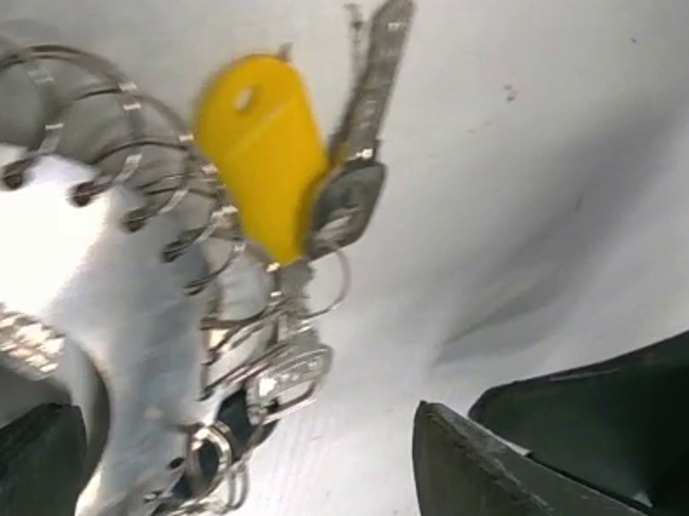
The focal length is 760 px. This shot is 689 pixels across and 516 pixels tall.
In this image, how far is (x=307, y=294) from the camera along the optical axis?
0.572 feet

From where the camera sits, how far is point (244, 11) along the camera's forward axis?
0.121 metres

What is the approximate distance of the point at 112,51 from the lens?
0.354 ft

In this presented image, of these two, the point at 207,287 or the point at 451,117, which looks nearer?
the point at 207,287

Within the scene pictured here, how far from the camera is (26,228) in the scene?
4.11 inches

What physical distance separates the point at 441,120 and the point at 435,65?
0.62 inches

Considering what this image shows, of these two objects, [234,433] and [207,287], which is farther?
[234,433]

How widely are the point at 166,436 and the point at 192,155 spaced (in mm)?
66

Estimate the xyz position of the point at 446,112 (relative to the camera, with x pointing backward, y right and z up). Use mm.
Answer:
(-174, 22, 32)

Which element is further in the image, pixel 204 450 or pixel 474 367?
pixel 474 367

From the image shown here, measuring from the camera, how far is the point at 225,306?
15.0cm

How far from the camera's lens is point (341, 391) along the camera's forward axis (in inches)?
8.48

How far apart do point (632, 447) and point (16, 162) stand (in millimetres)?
218

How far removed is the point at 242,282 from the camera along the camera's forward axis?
15.2 cm

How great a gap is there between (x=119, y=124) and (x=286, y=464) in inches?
5.25

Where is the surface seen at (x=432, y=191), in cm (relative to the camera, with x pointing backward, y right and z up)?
(-18.9, 2.0, 1.6)

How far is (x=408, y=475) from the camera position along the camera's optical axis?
11.58 inches

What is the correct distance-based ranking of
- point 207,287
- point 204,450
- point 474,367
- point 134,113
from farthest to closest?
1. point 474,367
2. point 204,450
3. point 207,287
4. point 134,113

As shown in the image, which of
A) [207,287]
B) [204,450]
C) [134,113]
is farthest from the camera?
[204,450]

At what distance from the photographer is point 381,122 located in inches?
6.30

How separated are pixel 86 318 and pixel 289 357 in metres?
0.070

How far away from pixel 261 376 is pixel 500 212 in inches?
3.35

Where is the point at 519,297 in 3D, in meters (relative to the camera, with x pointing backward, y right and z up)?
(-0.263, 0.058, -0.014)
